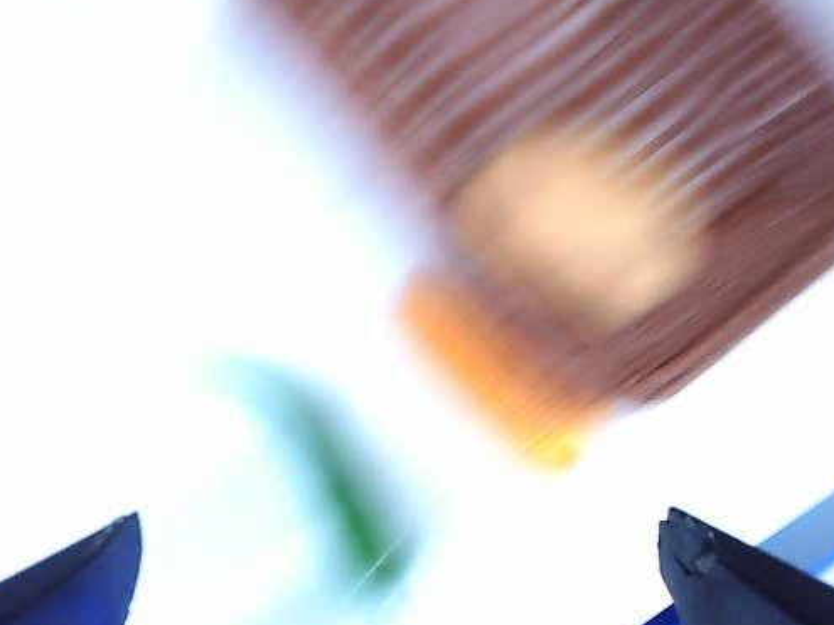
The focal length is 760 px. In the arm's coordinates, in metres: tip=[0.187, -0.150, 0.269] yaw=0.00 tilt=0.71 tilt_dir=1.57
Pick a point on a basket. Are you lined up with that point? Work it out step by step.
Basket: pixel (558, 76)
Spot straight below the gripper: (403, 620)
Error right in the image ≈ 0.081 m
Error up in the image ≈ 0.266 m
Image right, in the arm's axes = (cos(yaw), sin(yaw)) = (cos(0.00), sin(0.00)) = (1.000, 0.000)
Image up, in the arm's axes = (-sin(yaw), cos(yaw)) = (0.000, 1.000)
Move = error right × image right + error up × image up = 0.081 × (1.000, 0.000) + 0.266 × (0.000, 1.000) = (0.081, 0.266) m
Target = tip + move = (0.187, -0.150) + (0.081, 0.266) = (0.268, 0.116) m
Length of the move = √(0.081² + 0.266²) = 0.278 m
Lined up (within 0.02 m)? 0.278 ≥ 0.02, so no
